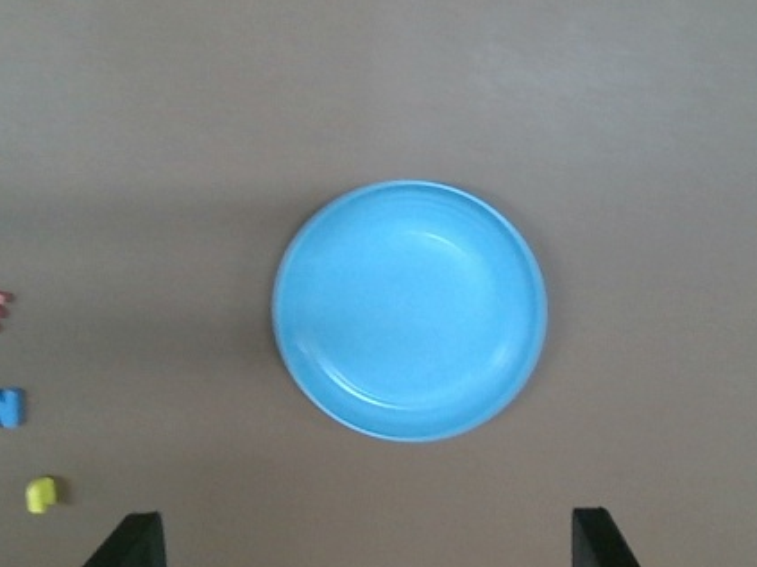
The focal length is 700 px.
**Question:** Distance from the jaw tips to the blue plate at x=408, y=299 along the approach axis? Round it. Reply in plain English.
**Answer:** 36 cm or so.

**Question:** Which direction and how far sideways to align the fingertips with the blue plate? Round it. Reply in plain English.
**Answer:** Looks like 1 cm right.

